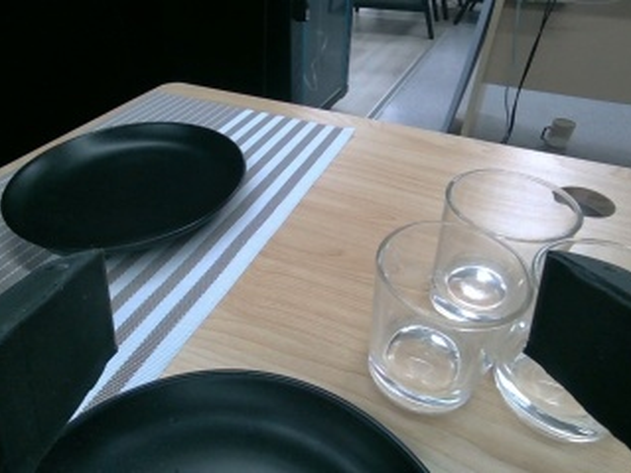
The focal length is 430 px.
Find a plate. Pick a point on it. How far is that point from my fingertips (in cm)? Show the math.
Where the fingertips would meet: at (318, 261), depth ≈ 11.2 cm
Plate: at (131, 184), depth ≈ 41.4 cm
Ahead = object depth − fingertip depth = 41.4 − 11.2 = 30.2 cm
Right of the fingertips ≈ -15.7 cm
Down from the fingertips ≈ -5.7 cm
Distance = √(ahead² + right² + down²) = √(30.2² + (-15.7)² + (-5.7)²) = 34.5 cm
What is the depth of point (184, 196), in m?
0.396
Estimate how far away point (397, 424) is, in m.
0.234
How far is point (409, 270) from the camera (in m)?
0.248
